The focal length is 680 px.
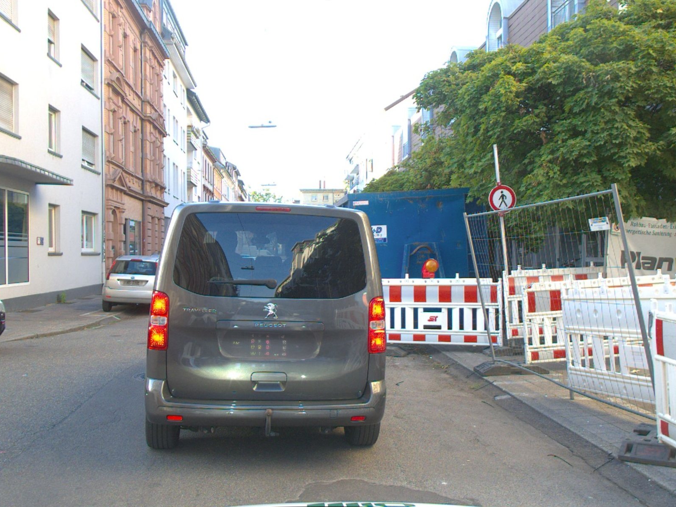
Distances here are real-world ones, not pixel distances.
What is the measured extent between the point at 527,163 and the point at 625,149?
222cm

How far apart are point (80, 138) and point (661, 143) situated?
19.1 meters

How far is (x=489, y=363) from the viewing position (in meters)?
8.82

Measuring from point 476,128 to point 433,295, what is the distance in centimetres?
279

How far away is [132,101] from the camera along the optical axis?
3114 cm

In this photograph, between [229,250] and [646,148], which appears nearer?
[229,250]

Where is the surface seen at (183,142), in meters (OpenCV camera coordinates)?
(-11.08, -7.57, 48.63)

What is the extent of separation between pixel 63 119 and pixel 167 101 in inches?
778

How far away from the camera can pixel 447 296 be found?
10653mm

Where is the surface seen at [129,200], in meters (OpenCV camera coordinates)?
(-9.34, -2.29, 30.46)

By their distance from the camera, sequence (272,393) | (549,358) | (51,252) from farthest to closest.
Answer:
(51,252) → (549,358) → (272,393)

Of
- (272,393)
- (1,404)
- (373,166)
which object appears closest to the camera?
(272,393)

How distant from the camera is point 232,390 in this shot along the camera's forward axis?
483 cm

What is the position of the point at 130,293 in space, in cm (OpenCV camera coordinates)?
(-538, 97, 1757)

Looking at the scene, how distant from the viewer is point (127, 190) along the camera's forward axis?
94.1ft

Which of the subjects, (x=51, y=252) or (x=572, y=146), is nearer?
(x=572, y=146)

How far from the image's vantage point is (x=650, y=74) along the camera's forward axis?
9459mm

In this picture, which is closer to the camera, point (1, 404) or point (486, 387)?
point (1, 404)

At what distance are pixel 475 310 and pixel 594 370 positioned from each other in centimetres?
582

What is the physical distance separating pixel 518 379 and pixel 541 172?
3.04 m

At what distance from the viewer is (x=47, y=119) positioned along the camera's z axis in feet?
64.9

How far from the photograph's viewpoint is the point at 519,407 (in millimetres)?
7040

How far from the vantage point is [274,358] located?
491 centimetres
